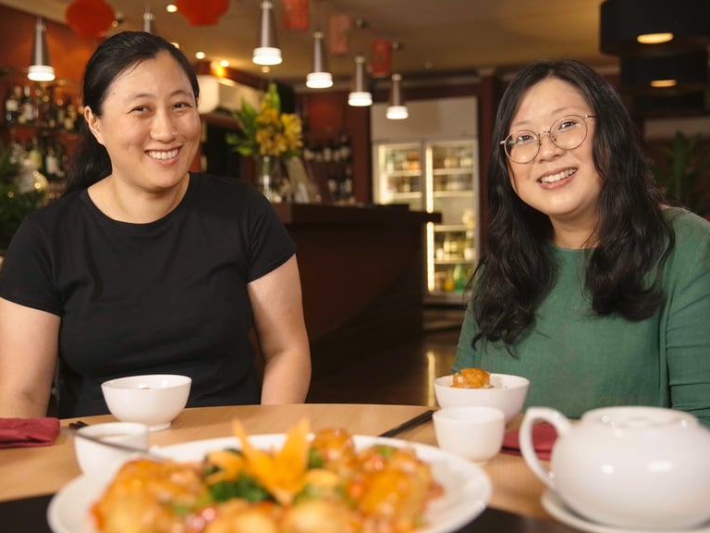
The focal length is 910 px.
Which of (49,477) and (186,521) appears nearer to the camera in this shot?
(186,521)

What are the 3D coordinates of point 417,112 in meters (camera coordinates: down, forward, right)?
(-1.90, 11.29, 0.77)

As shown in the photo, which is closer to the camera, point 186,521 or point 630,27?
point 186,521

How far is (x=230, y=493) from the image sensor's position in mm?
752

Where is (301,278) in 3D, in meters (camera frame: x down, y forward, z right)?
(0.07, 5.67, -0.33)

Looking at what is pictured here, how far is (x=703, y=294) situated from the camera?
5.01ft

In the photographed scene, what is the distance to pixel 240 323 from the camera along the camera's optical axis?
6.28 feet

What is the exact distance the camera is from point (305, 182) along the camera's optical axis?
6.08m

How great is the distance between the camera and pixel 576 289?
5.60 feet

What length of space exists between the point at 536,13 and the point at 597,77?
6.71 meters

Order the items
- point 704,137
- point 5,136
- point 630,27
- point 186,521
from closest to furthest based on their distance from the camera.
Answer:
point 186,521 < point 630,27 < point 5,136 < point 704,137

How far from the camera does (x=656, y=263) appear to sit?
1615 mm

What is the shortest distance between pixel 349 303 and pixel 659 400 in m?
4.99

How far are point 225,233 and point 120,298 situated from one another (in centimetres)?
26

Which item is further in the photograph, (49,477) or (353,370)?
(353,370)

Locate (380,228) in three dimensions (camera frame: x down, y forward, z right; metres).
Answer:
(-0.31, 7.30, 0.20)

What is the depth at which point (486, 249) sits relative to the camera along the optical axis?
1934 millimetres

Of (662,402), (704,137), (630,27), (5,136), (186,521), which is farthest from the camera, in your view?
(704,137)

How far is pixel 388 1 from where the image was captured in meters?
7.45

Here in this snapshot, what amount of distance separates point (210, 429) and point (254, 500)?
610 millimetres

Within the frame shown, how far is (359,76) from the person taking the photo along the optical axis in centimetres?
779

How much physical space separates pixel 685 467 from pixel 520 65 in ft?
33.6

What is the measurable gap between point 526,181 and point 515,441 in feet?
2.16
